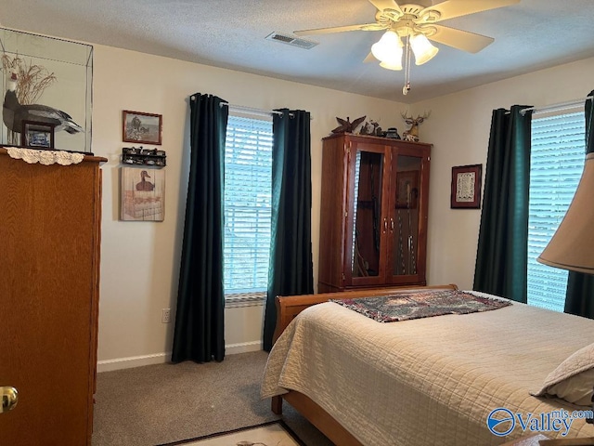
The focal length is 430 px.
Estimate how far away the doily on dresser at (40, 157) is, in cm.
177.8
